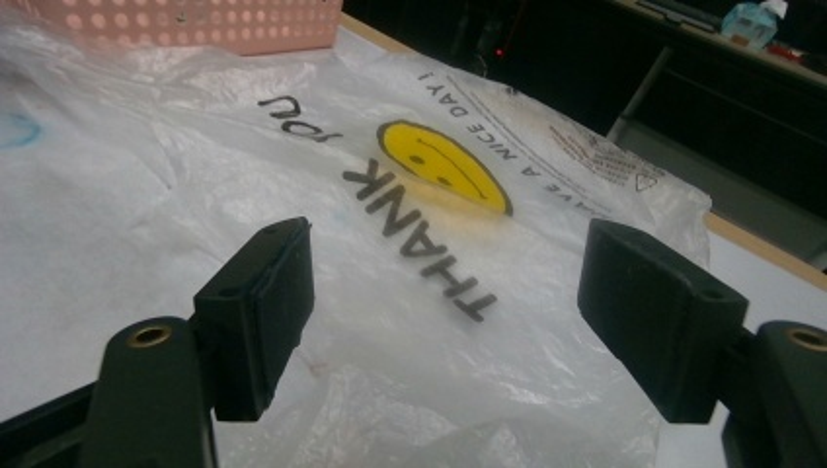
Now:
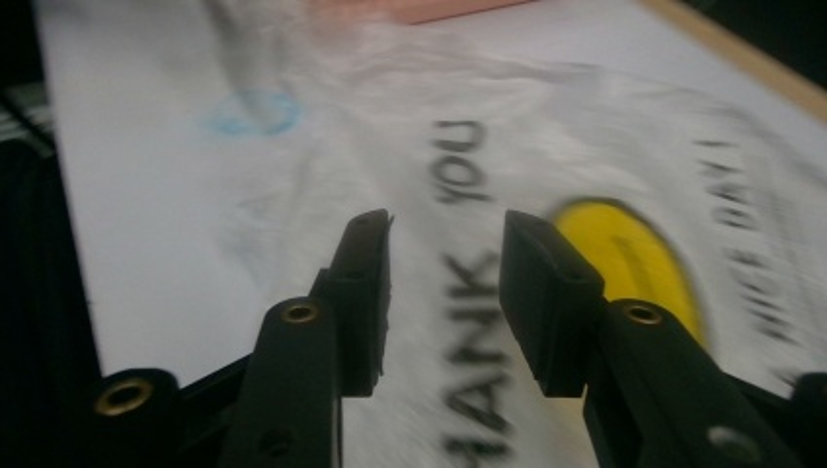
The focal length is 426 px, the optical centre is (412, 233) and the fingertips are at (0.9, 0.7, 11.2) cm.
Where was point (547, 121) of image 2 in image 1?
[326, 89]
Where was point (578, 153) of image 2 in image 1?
[359, 102]
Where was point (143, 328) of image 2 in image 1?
out of view
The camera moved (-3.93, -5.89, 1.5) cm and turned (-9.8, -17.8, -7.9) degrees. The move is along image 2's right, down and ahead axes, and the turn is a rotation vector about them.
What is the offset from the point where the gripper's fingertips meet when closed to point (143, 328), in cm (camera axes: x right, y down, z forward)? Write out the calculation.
Same point in image 1: out of view, so can't triangulate
Depth by eye ≈ 18.6 cm
Right of the camera ≈ -11.9 cm
Down from the camera ≈ 4.2 cm
Offset = (right, down, depth) - fingertips = (-11.9, 4.2, 18.6) - (0.9, 0.7, 11.2) = (-12.8, 3.5, 7.4) cm
If I closed now, would that point be between the fingertips? no
